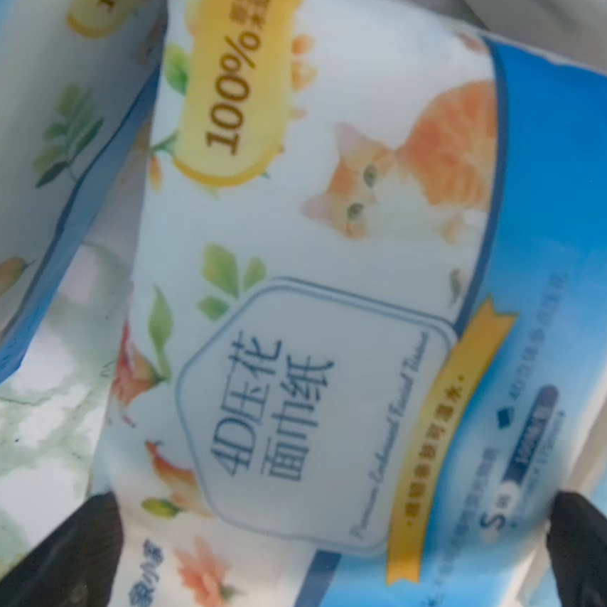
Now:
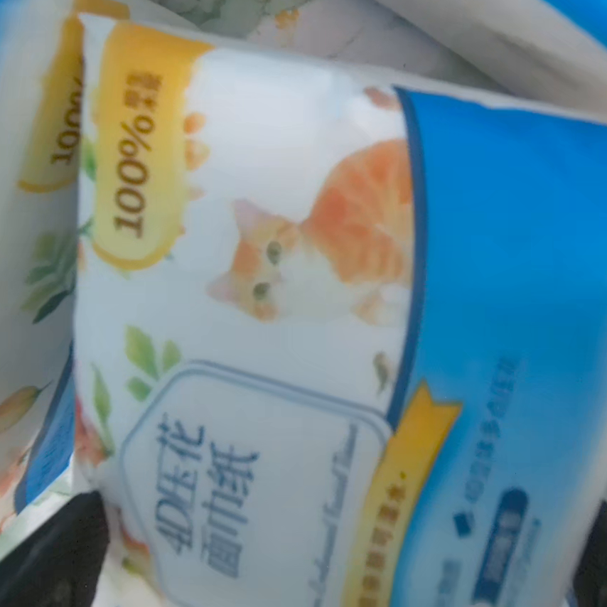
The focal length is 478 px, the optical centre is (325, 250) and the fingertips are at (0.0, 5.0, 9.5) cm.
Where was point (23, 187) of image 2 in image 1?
[71, 24]
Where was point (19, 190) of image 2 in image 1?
[66, 26]
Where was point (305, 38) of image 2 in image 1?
out of view
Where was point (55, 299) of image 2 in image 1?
[58, 166]
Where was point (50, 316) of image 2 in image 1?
[50, 184]
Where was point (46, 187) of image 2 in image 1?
[90, 32]
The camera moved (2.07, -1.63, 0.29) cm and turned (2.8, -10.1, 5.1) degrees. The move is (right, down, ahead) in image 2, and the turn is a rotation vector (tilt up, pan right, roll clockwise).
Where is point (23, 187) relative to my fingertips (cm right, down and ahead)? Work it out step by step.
In image 1: (71, 24)
Lens distortion: small
With the camera's turn undone = (71, 24) rotated by (-2.8, 10.1, -5.1) degrees = (159, 85)
Shift in x = 159 - 23 = 136 px
Pixels from centre = 159 - 325 = -166 px
Depth = (focal length × move right - pixels from centre × move ahead) / shift = (478 × 2.07 - (-166) × 0.29) / 136 = (989.46 - (-48.14)) / 136 = 1037.6 / 136 = 7.6 cm
Right of the camera = (x - centre x) × depth / focal length = (23 - 325) × 7.6 / 478 = -4.8 cm
Down from the camera = (y - centre y) × depth / focal length = (187 - 250) × 7.6 / 478 = -1.0 cm
Offset = (right, down, depth) - fingertips = (-4.8, -1.0, 7.6) - (0.0, 5.0, 9.5) = (-4.8, -6.0, -1.9) cm
Is that point where the fingertips would close? no
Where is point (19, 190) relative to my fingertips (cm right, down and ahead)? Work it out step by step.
In image 1: (66, 26)
Lens distortion: small
With the camera's turn undone = (66, 26) rotated by (-2.8, 10.1, -5.1) degrees = (155, 87)
Shift in x = 155 - 19 = 136 px
Pixels from centre = 155 - 325 = -170 px
Depth = (focal length × move right - pixels from centre × move ahead) / shift = (478 × 2.07 - (-170) × 0.29) / 136 = (989.46 - (-49.3)) / 136 = 1038.76 / 136 = 7.6 cm
Right of the camera = (x - centre x) × depth / focal length = (19 - 325) × 7.6 / 478 = -4.9 cm
Down from the camera = (y - centre y) × depth / focal length = (190 - 250) × 7.6 / 478 = -1.0 cm
Offset = (right, down, depth) - fingertips = (-4.9, -1.0, 7.6) - (0.0, 5.0, 9.5) = (-4.9, -6.0, -1.9) cm
Is that point where the fingertips would close? no
